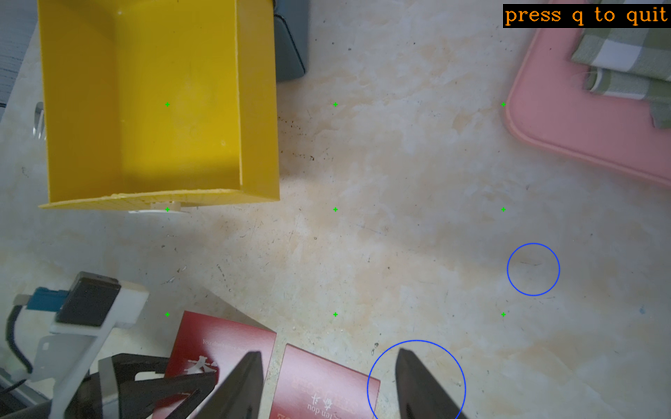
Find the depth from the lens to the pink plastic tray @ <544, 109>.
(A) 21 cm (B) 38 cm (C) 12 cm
A
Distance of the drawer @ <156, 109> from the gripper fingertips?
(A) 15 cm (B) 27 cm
B
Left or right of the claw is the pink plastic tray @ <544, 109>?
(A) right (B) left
A
